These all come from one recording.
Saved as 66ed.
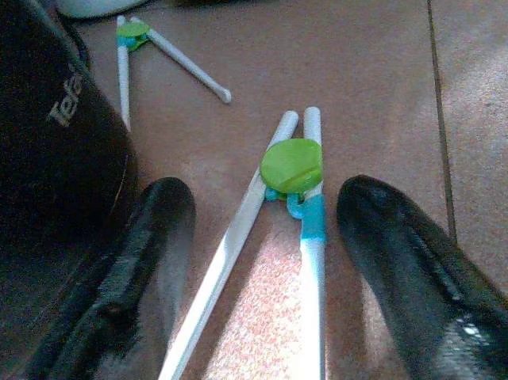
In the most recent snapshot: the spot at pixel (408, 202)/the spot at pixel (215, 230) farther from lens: spot at pixel (215, 230)
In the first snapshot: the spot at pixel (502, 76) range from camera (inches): 4.9
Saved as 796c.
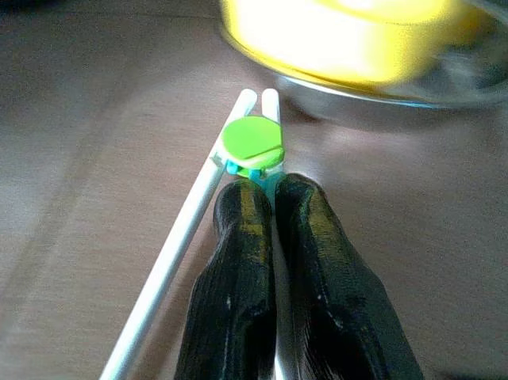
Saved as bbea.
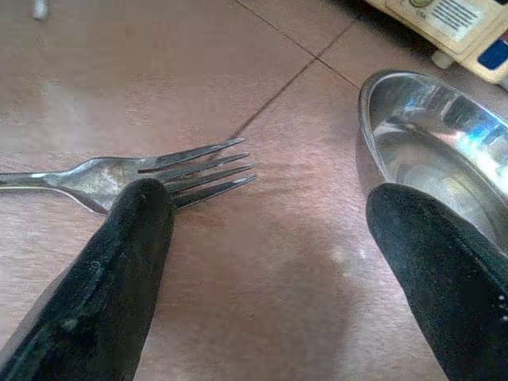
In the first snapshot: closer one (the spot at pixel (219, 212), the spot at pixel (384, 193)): spot at pixel (384, 193)
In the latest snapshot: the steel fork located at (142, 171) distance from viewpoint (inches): 4.7
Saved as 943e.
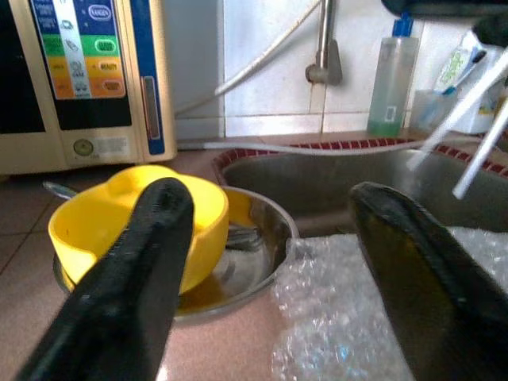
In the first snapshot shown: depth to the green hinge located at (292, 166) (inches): 4.2
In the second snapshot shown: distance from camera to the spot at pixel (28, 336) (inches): 3.5
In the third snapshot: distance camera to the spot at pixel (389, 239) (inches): 3.6
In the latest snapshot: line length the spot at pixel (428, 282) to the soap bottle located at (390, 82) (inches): 22.9
